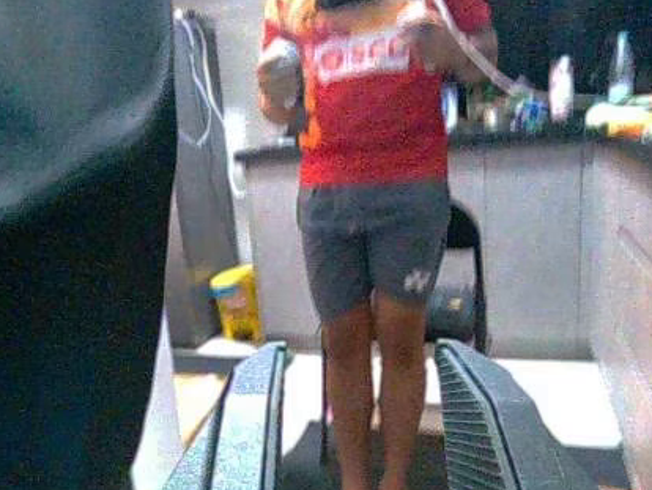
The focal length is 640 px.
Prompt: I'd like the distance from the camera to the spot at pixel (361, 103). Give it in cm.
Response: 129.9 centimetres.

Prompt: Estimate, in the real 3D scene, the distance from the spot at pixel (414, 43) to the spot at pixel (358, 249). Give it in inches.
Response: 16.5 inches.

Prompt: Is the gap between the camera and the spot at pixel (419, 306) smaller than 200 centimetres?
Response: Yes.

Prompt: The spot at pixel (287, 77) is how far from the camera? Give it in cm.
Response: 124.9 centimetres.

